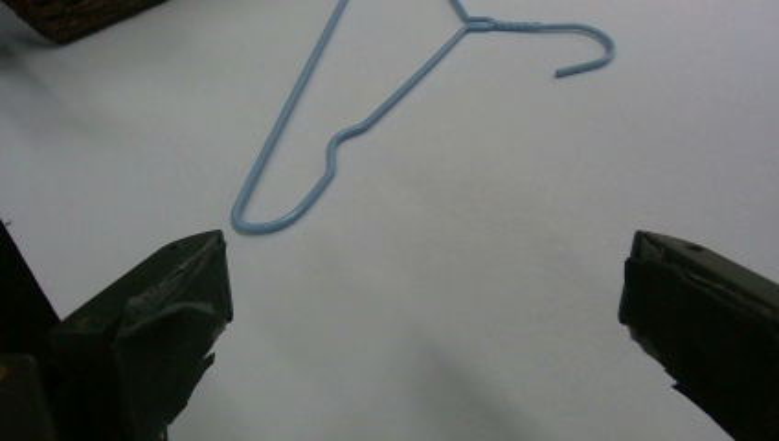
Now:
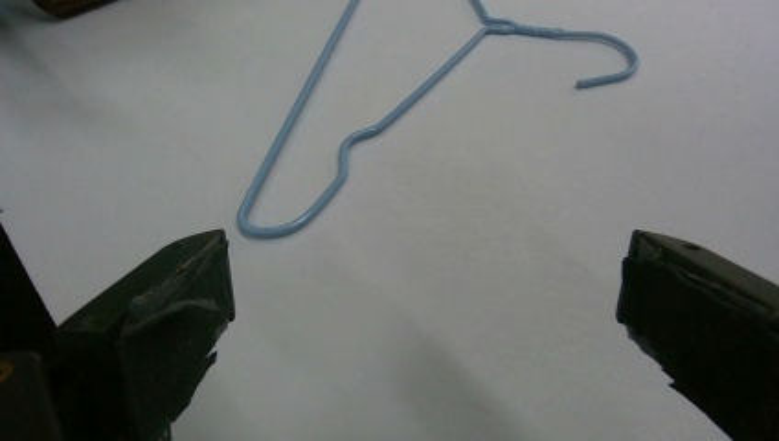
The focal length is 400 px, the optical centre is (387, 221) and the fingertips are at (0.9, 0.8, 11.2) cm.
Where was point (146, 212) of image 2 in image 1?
[144, 216]
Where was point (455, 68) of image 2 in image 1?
[437, 65]
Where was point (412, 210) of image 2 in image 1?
[399, 201]
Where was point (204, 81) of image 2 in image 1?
[198, 92]
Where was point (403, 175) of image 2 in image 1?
[389, 168]
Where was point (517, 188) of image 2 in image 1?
[501, 175]
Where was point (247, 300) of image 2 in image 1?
[244, 300]
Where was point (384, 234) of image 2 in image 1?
[373, 224]
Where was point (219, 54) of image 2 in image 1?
[211, 66]
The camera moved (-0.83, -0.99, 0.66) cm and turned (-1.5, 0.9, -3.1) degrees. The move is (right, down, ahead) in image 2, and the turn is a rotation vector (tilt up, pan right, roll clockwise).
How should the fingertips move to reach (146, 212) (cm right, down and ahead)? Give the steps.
Match in image 1: (144, 216)
Lens distortion: small
With the camera's turn undone = (144, 216) rotated by (1.5, -0.9, 3.1) degrees = (136, 192)
Shift in y = 192 − 212 = -20 px
Pixels from centre = 192 − 221 = -29 px
Depth = (focal length × move down − pixels from centre × move ahead) / shift = (400 × (-0.99) − (-29) × 0.66) / (-20) = (-396 − (-19.14)) / (-20) = -376.86 / (-20) = 18.8 cm
Right of the camera = (x − centre x) × depth / focal length = (146 − 387) × 18.8 / 400 = -11.3 cm
Down from the camera = (y − centre y) × depth / focal length = (212 − 221) × 18.8 / 400 = -0.4 cm
From the fingertips = (right, down, depth) − fingertips = (-11.3, -0.4, 18.8) − (0.9, 0.8, 11.2) = (-12.2, -1.2, 7.6) cm
Between the fingers? no
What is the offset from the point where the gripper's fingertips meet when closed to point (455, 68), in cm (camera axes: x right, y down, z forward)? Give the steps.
Match in image 1: (437, 65)
Lens distortion: small
With the camera's turn undone = (437, 65) rotated by (1.5, -0.9, 3.1) degrees = (440, 56)
Shift in x = 440 − 455 = -15 px
Pixels from centre = 440 − 387 = 53 px
Depth = (focal length × move right − pixels from centre × move ahead) / shift = (400 × (-0.83) − 53 × 0.66) / (-15) = (-332 − 34.98) / (-15) = -366.98 / (-15) = 24.5 cm
Right of the camera = (x − centre x) × depth / focal length = (455 − 387) × 24.5 / 400 = 4.2 cm
Down from the camera = (y − centre y) × depth / focal length = (68 − 221) × 24.5 / 400 = -9.4 cm
From the fingertips = (right, down, depth) − fingertips = (4.2, -9.4, 24.5) − (0.9, 0.8, 11.2) = (3.3, -10.2, 13.3) cm
Between the fingers? no
